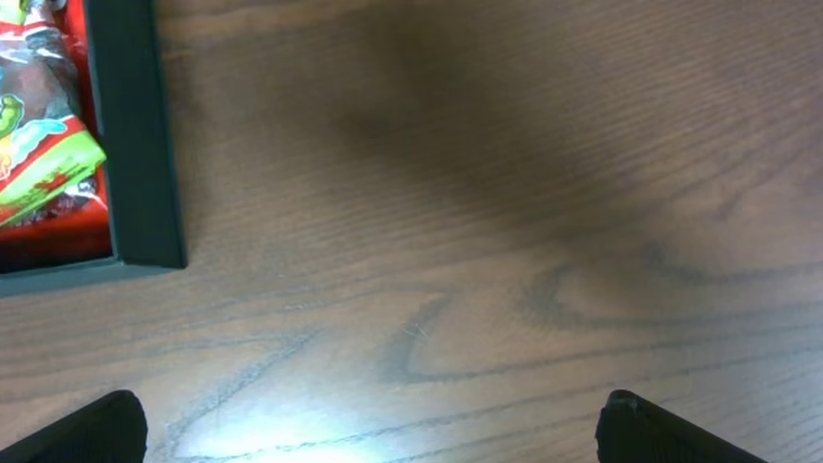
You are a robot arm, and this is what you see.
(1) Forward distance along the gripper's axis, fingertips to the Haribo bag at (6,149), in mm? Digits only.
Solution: 111
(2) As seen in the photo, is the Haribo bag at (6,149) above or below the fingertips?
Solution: above
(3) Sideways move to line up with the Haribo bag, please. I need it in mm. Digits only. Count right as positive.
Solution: -144
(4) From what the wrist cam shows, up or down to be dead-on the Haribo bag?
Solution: up
